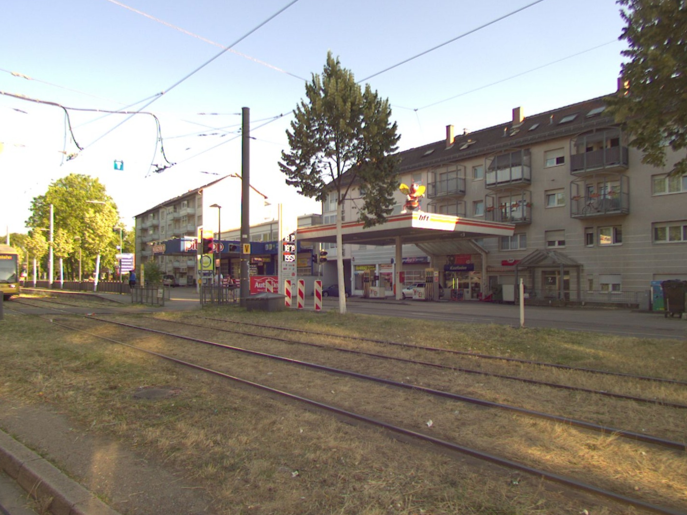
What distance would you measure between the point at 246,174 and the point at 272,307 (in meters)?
6.16

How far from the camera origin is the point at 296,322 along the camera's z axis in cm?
1487

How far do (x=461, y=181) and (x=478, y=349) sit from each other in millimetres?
34468

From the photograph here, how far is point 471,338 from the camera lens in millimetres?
10705

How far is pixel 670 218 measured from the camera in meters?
30.9

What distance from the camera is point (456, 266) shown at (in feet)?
139

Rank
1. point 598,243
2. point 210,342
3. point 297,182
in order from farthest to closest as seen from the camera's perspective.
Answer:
point 598,243 > point 297,182 > point 210,342

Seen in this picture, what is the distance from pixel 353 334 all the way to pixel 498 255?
30150 millimetres

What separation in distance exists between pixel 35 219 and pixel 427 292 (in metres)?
61.3

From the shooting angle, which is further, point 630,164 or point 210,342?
point 630,164

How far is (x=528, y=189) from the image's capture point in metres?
37.7

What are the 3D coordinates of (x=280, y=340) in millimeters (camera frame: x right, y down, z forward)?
(-1432, 1840, 10871)

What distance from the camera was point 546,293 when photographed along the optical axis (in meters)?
36.7

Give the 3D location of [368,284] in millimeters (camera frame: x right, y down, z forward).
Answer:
(1953, 2113, 38570)

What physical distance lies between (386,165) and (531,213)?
80.8 feet

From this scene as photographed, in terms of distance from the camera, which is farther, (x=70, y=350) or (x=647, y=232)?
(x=647, y=232)

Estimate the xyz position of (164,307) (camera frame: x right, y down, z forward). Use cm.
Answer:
(-844, 231, 2236)

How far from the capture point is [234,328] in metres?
13.9

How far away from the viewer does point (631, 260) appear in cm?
3234

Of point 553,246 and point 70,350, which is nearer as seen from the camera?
point 70,350

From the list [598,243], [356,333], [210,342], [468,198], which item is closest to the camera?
[210,342]

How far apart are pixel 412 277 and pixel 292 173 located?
106ft

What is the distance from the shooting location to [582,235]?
34.7 m
